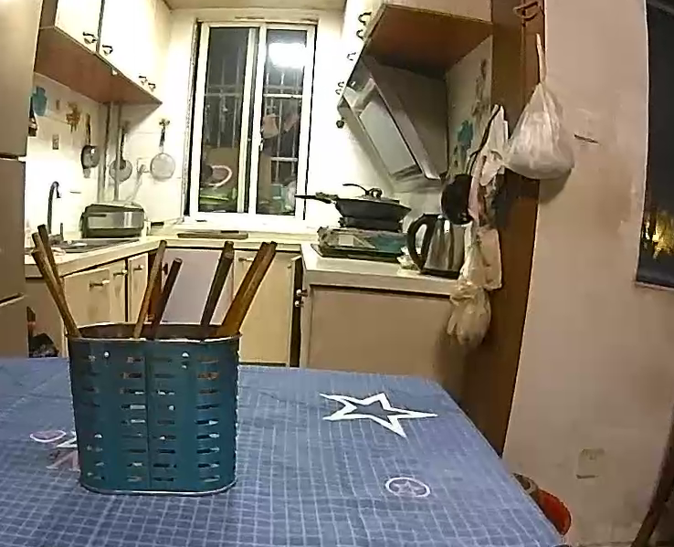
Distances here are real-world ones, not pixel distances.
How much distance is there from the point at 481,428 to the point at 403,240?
886 mm

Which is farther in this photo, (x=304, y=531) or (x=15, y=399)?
(x=15, y=399)

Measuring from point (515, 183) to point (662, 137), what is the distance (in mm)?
544

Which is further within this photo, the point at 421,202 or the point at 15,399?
the point at 421,202

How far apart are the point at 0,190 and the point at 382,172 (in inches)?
97.40

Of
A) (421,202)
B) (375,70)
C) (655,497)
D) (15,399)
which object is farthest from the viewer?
(421,202)

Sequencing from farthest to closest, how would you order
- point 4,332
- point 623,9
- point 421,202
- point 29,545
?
point 421,202 → point 623,9 → point 4,332 → point 29,545

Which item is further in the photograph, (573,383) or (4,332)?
(573,383)

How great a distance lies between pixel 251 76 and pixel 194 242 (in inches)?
49.76

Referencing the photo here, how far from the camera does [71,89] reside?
280.8 cm

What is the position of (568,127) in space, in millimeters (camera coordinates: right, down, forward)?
(631, -424, 1429)

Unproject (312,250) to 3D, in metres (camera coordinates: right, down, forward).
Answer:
(-0.108, -0.104, 2.547)

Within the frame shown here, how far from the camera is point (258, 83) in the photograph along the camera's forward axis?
3600mm

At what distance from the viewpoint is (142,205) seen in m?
3.46

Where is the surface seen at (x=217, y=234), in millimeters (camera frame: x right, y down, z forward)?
(-700, -244, 3300)

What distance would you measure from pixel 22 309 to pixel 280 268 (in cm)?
190.7

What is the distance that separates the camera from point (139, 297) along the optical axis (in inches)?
101.96

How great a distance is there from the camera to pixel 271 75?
11.832ft

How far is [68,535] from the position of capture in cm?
36.4

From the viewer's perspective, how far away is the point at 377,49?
213.2 cm

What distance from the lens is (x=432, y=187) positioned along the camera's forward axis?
2.43 metres

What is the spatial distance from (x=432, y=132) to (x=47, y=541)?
7.244 feet

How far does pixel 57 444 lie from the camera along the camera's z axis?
52.4 cm
